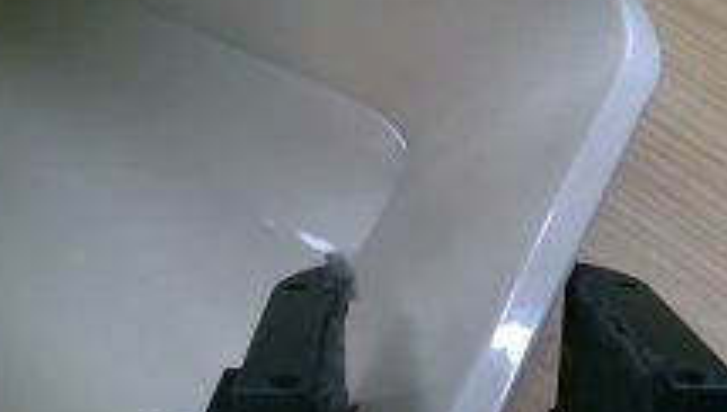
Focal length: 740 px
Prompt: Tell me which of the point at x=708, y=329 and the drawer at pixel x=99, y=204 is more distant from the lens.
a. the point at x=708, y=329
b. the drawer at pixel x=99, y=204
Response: b.

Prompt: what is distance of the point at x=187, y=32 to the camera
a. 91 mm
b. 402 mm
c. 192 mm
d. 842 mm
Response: c.

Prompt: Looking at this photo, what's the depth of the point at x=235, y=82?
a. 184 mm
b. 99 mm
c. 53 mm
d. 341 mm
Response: a.

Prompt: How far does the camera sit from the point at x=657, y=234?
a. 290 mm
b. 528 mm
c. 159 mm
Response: c.

